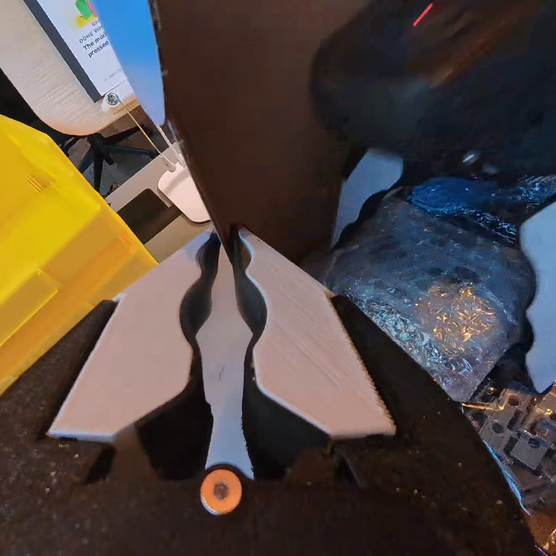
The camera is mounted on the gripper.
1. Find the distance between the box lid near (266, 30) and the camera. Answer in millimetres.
108
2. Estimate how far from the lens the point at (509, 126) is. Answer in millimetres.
142
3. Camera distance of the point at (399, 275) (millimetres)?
221
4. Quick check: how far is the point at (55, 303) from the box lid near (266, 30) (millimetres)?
238
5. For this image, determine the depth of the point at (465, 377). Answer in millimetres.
190
